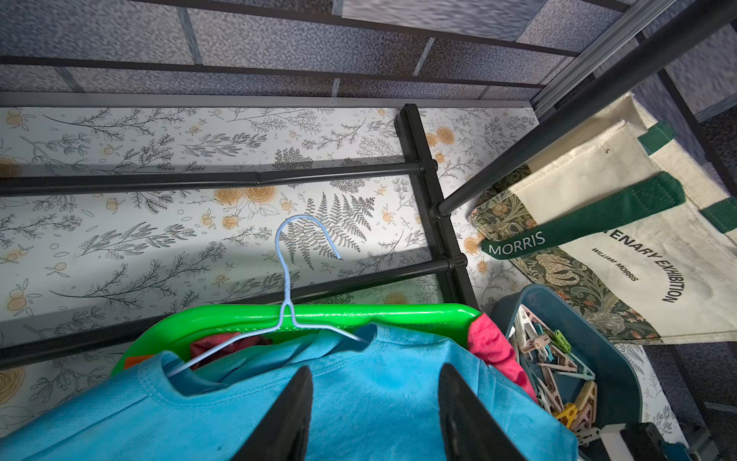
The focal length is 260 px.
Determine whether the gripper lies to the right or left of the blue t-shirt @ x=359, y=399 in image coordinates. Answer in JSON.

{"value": "right"}

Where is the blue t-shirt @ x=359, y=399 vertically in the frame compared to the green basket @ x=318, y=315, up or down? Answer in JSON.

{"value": "down"}

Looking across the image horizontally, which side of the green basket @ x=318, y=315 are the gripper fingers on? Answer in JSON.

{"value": "right"}

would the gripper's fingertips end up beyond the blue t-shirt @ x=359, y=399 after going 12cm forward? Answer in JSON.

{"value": true}

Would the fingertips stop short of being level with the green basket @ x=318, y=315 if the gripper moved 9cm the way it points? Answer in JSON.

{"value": true}

